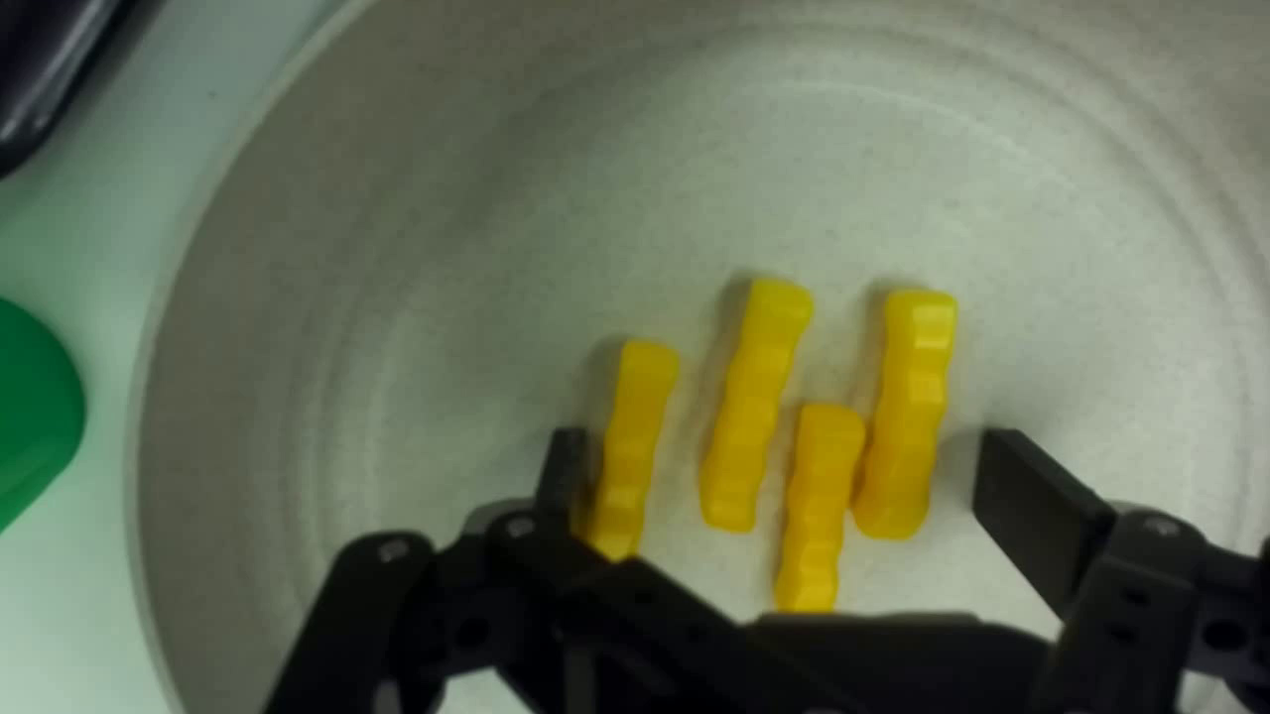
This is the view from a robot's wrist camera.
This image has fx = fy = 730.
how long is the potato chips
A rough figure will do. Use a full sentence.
Along its longest axis, the potato chips measures 6cm.

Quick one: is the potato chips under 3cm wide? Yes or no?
Yes

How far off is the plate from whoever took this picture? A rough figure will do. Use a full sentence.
Relative to the camera, the plate sits at a depth of 14cm.

